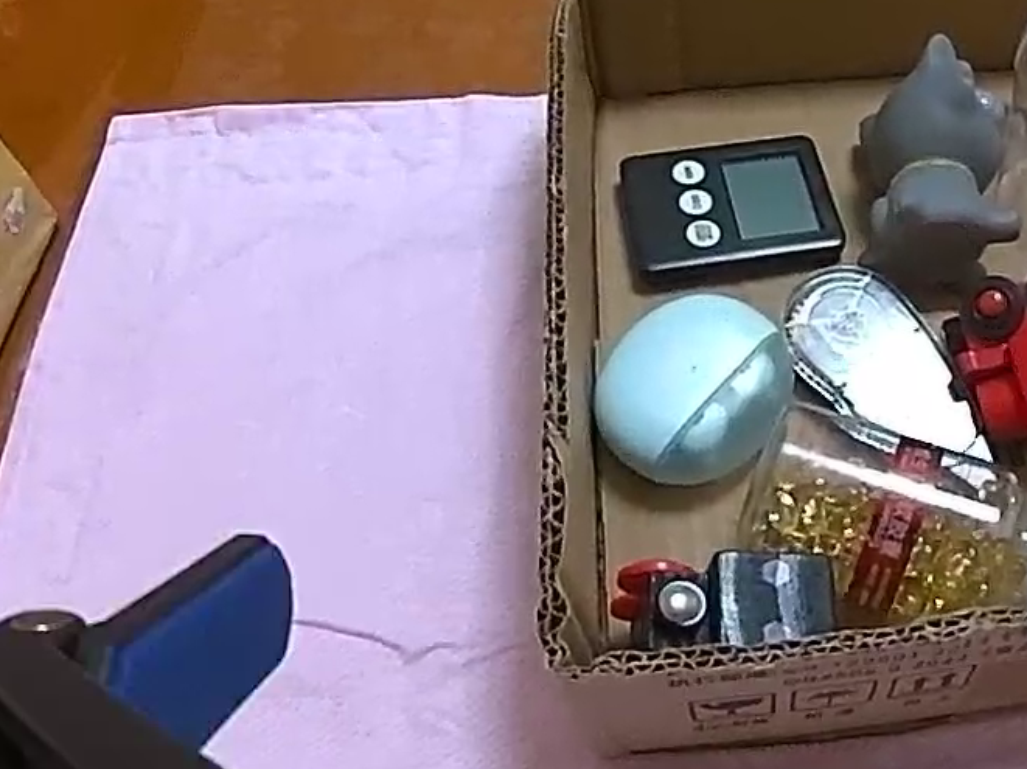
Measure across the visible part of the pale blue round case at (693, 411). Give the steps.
Actual size ≈ 5.6 cm
Edges: (693, 294), (693, 487)
Apparent size = 487 - 294 = 193 px
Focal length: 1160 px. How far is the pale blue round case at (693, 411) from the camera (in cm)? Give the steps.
Depth = focal length * actual size / apparent size = 1160 * 5.6 / 193 = 33.7 cm
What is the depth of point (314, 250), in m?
0.41
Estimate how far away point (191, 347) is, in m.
0.39
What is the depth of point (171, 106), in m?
0.47
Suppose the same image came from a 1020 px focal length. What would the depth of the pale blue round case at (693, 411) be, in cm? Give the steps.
Depth = focal length * actual size / apparent size = 1020 * 5.6 / 193 = 29.6 cm
